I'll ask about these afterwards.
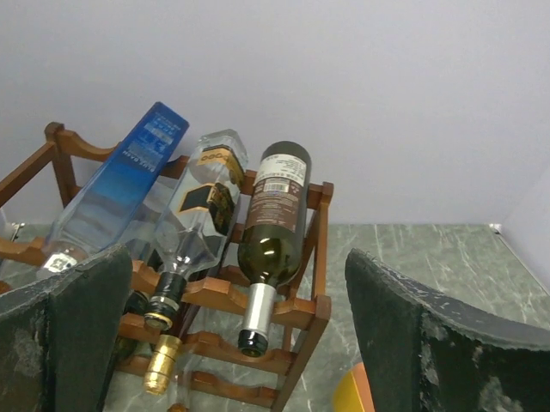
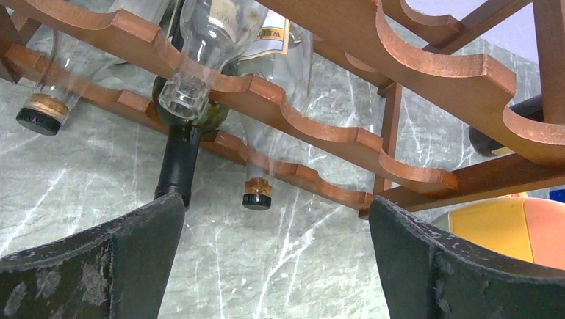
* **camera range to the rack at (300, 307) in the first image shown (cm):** 38.2
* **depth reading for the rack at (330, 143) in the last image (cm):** 26.9
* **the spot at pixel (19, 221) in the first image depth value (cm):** 73.9
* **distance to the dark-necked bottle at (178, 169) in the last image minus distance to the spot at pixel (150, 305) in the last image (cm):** 15.4
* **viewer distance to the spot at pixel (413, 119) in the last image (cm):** 52.0
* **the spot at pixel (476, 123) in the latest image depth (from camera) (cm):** 19.3
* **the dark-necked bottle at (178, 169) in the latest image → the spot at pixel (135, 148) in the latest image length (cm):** 9.2
